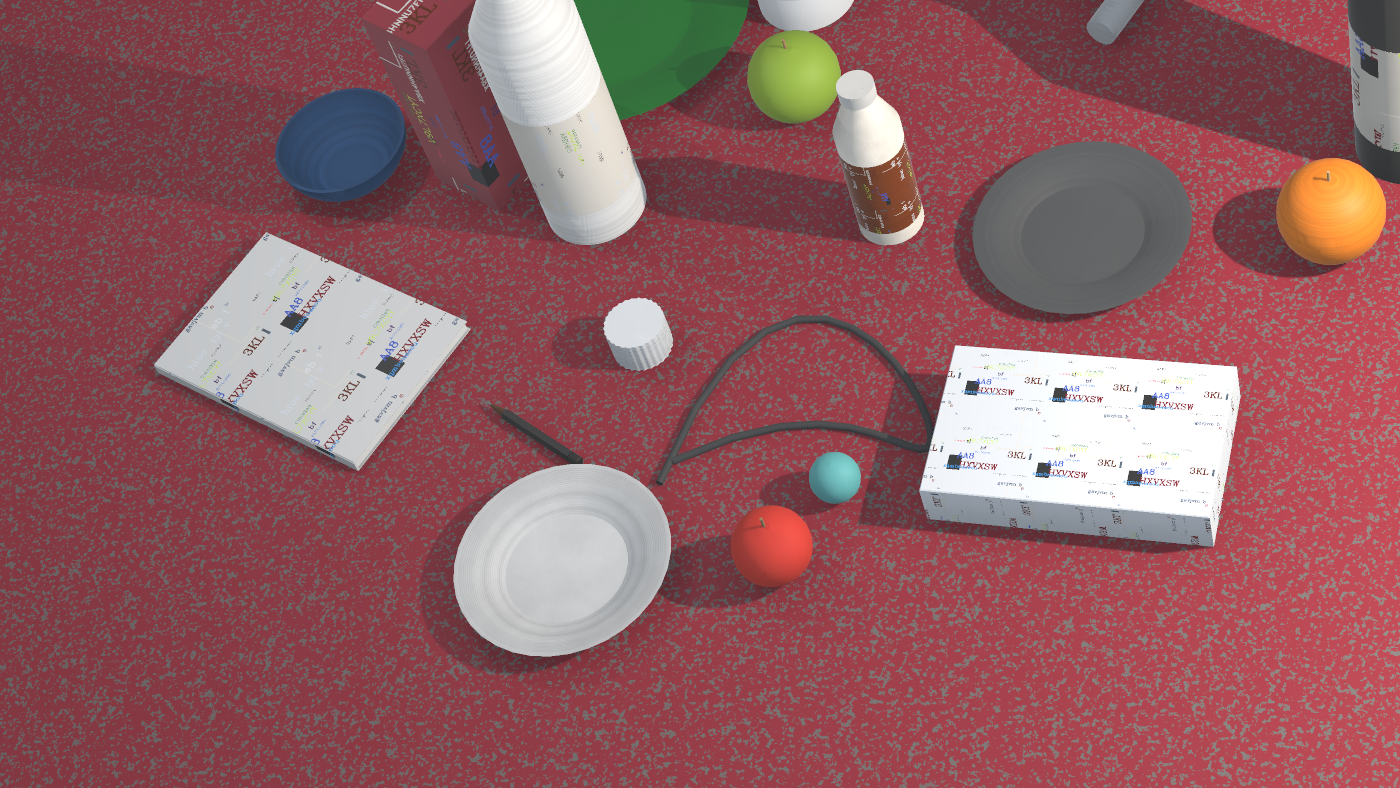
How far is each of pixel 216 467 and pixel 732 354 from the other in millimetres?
442

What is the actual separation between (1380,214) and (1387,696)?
393 millimetres

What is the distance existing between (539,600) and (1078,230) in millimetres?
526

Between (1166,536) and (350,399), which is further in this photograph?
(350,399)

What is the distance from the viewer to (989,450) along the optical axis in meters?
2.05

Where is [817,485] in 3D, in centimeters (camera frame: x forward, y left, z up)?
(208.4, -9.0, -7.0)

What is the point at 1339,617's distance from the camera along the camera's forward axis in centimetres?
195.3

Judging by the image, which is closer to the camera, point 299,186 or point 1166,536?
point 1166,536

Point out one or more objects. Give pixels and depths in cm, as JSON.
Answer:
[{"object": "book", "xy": [312, 349], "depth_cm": 230.2}]

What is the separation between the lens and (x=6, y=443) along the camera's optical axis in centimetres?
233.5

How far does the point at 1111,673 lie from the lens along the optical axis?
1.97 m

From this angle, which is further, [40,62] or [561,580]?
[40,62]

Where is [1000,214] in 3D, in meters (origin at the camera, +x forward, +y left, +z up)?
(2.219, -0.244, 0.146)

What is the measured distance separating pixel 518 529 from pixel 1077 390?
0.45 meters

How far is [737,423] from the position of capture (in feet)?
7.13

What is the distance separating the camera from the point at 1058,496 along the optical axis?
2.02 meters

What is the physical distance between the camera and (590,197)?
2266 millimetres

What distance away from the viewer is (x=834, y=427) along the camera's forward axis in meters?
2.14
